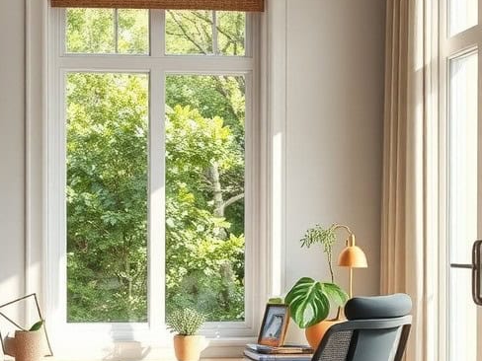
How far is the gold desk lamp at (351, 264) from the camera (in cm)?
388.7
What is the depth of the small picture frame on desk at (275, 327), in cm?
395.7
